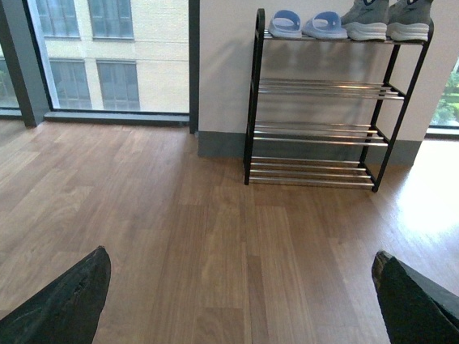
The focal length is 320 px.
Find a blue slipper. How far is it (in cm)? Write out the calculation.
Position in the image: (324, 26)
Opposite edges: (305, 25), (341, 25)
Apparent size = 341 − 305 = 36 px
Real size ≈ 10.6 cm
Depth = focal length × real size ÷ apparent size = 320 × 10.6 ÷ 36 = 94.2 cm
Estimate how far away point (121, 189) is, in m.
1.08
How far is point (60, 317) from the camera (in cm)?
7.2
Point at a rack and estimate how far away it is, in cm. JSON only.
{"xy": [262, 169], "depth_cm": 121.4}
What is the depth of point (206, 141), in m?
1.29
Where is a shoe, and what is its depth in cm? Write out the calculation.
Position in the image: (365, 22)
Opposite edges: (342, 16), (387, 16)
Apparent size = 387 − 342 = 45 px
Real size ≈ 12.4 cm
Depth = focal length × real size ÷ apparent size = 320 × 12.4 ÷ 45 = 88.2 cm
